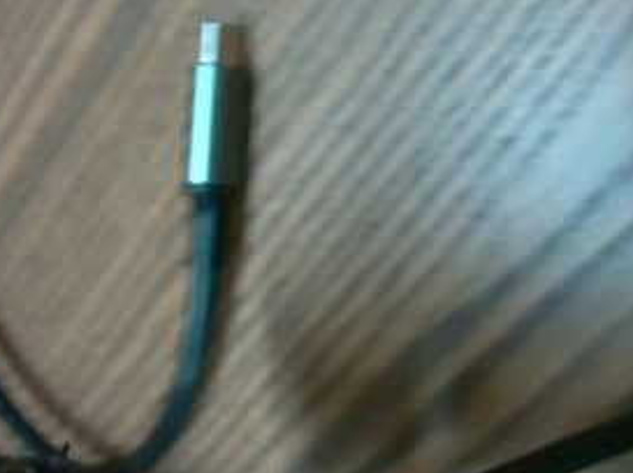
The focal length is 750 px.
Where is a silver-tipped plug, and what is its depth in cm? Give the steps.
Position in the image: (221, 73)
Endpoints: (217, 192), (223, 25)
Size in the image = sqrt((223 - 217)**2 + (192 - 25)**2) = 167 px
Physical size ~ 3.0 cm
Distance from the camera = focal length * physical size / size in the image = 750 * 3.0 / 167 = 13.5 cm
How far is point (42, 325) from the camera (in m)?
0.161
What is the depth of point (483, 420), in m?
0.127
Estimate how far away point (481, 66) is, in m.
0.120
